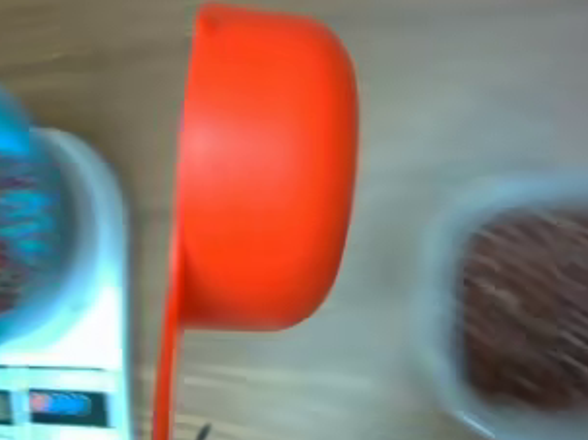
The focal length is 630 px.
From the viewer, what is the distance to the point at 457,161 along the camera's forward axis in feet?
1.206

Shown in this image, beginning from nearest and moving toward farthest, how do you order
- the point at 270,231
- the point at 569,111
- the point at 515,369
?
the point at 270,231
the point at 515,369
the point at 569,111

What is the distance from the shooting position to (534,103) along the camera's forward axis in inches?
14.31

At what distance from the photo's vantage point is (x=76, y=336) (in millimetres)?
378

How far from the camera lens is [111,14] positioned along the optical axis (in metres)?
0.425

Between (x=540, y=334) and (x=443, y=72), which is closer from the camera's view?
(x=540, y=334)

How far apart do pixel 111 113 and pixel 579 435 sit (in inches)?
12.68

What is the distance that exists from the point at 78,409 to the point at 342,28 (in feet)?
0.934

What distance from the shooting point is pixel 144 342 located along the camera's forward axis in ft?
1.284

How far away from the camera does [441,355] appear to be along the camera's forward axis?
320mm

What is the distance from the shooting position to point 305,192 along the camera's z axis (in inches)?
3.94

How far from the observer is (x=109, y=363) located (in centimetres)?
37.2

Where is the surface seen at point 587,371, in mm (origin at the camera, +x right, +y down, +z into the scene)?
(128, 68, 303)

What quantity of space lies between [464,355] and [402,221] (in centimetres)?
8.6

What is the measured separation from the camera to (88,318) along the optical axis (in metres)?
0.377

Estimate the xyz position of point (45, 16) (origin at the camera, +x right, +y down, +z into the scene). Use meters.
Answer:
(-0.178, -0.147, 0.437)

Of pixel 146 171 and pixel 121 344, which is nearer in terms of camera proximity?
pixel 121 344

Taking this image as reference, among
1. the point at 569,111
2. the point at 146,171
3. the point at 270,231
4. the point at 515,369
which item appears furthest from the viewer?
the point at 146,171

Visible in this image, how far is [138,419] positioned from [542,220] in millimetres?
253

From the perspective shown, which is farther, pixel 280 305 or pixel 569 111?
pixel 569 111

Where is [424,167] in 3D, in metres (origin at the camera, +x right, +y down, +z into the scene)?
(0.070, -0.028, 0.371)

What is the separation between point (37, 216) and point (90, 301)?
0.062 m

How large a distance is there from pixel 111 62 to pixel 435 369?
0.282m
